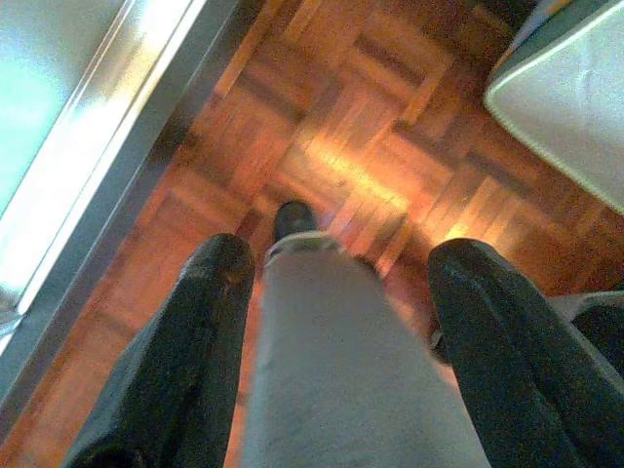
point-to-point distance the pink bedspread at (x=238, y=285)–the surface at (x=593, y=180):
pink bedspread not found
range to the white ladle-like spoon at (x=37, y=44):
not in the image
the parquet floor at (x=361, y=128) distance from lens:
63cm
